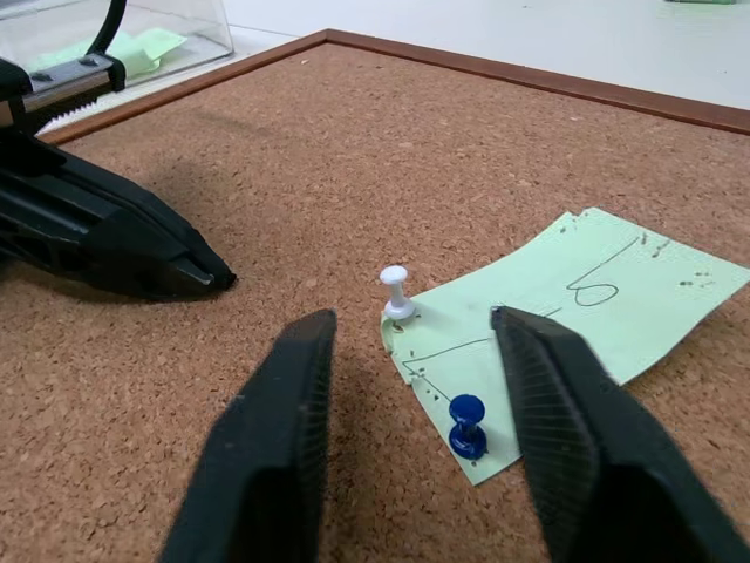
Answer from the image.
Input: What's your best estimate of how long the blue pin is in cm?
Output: 1.4
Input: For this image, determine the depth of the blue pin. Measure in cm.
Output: 8.8
